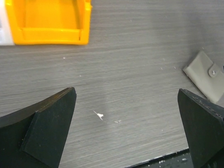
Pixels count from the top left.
Prompt: What is the depth value of the card holder seen at <207, 75>, in metres? Use a full sentence.
Response: In this image, the depth of the card holder seen at <207, 75> is roughly 0.423 meters.

Prompt: What's the card holder seen at <207, 75>'s width, in metres? Use a full sentence.
Response: The card holder seen at <207, 75> is approximately 0.110 meters in width.

